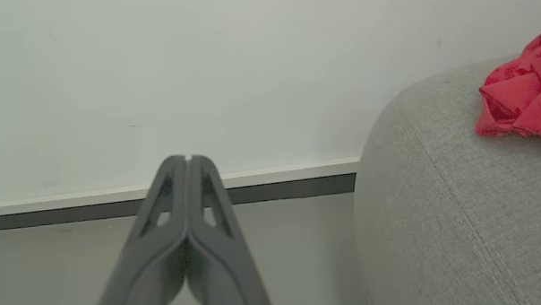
In the actual world, the seat at pixel <515, 285> is how far from the spot at pixel <339, 264>? (in cm) Tell me briefly.
Somewhere around 41.7 cm.
In the actual world, the spot at pixel <429, 303> is how far from the spot at pixel <515, 84>? (in cm) Tell me briefly.
Somewhere around 15.8 cm.
In the actual world, the spot at pixel <233, 12> is how far from the spot at pixel <517, 34>? (in cm) Tell me briefly.
Somewhere around 39.2 cm.
In the actual world, the spot at pixel <276, 269> is how far from the spot at pixel <14, 259>? (in cm) Tell me briefly.
Somewhere around 47.2 cm.
How far from the camera would you say the seat at pixel <515, 285> is? (in cm) Tell me briefly.
Depth: 26.0 cm.
Which object has the greater depth, the spot at pixel <339, 264> or the spot at pixel <429, 303>? Answer in a sentence.
The spot at pixel <339, 264> is further away.
how about the spot at pixel <233, 12>, is it farther than 80 cm from the camera
True or false?
False.
What distance separates the spot at pixel <276, 269> from the camera? (in cm) Answer in a sentence.
It's about 67.2 cm away.
